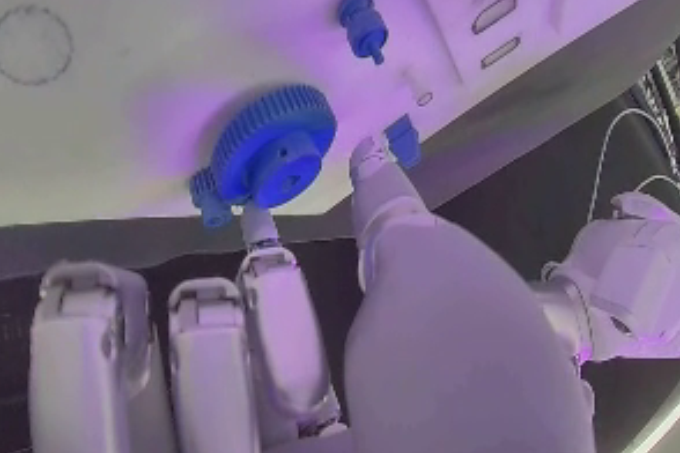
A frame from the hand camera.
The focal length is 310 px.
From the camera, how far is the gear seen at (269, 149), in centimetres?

12.7

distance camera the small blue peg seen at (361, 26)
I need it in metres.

0.096

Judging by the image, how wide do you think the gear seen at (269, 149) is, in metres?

0.042

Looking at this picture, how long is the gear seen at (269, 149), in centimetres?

5.8

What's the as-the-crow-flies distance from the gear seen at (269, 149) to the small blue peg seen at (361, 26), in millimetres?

56

